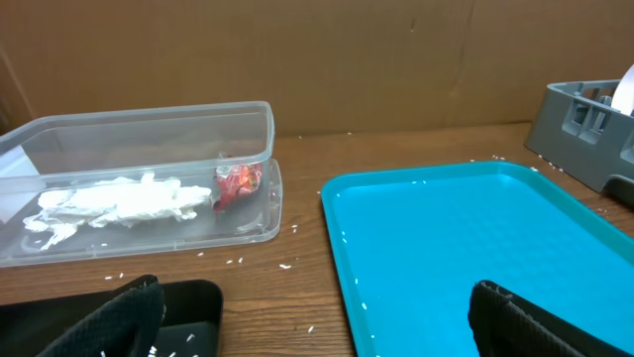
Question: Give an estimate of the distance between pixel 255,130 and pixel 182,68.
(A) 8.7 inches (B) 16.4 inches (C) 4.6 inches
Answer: (A)

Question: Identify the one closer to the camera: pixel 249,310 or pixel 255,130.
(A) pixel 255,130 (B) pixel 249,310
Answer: (B)

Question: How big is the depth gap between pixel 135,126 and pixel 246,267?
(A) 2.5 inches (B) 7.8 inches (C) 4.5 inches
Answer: (C)

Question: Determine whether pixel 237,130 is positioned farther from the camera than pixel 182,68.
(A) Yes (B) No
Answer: (B)

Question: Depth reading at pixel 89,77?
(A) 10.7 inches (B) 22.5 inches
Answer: (B)

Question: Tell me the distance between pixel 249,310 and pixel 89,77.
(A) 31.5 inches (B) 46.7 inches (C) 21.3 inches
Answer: (C)

